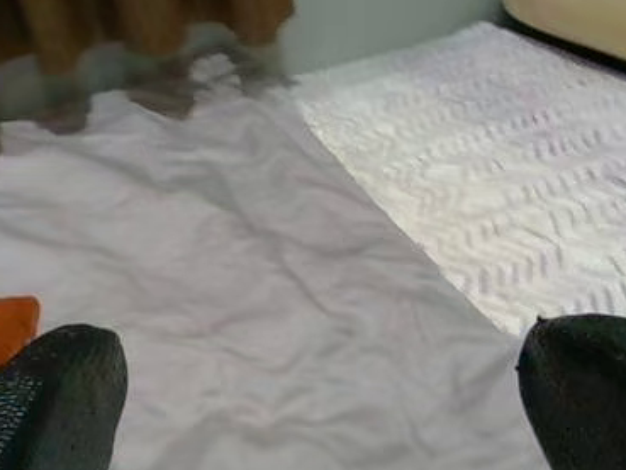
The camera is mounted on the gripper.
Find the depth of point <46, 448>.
0.067 m.

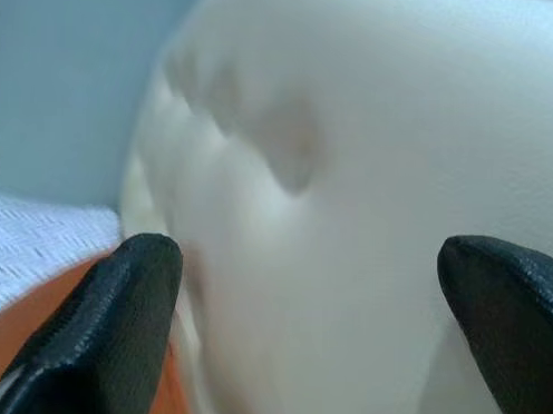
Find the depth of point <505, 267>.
0.079 m.

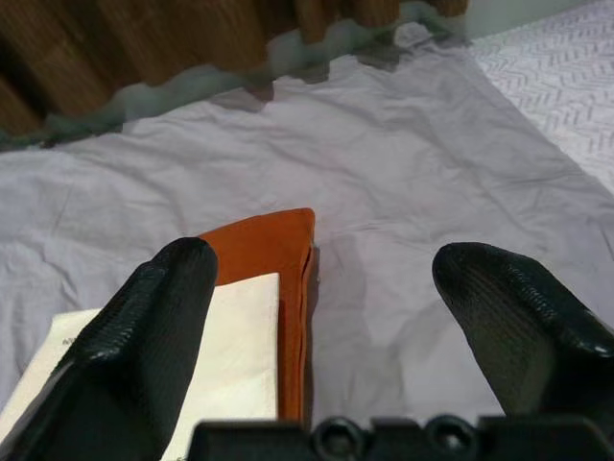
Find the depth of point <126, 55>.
0.789 m.

